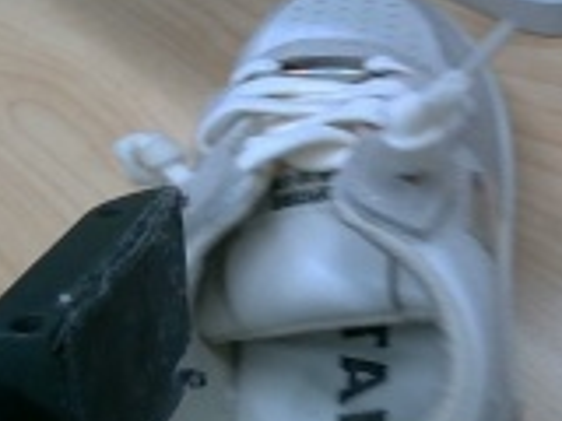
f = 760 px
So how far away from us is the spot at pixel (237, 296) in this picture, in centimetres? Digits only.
13.1

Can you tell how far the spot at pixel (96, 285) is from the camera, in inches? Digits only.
3.1

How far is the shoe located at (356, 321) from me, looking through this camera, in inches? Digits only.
5.2

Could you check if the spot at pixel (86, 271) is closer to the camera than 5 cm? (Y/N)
N

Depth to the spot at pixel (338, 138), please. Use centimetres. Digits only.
13.6

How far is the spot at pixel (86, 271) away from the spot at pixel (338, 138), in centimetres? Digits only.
6.5

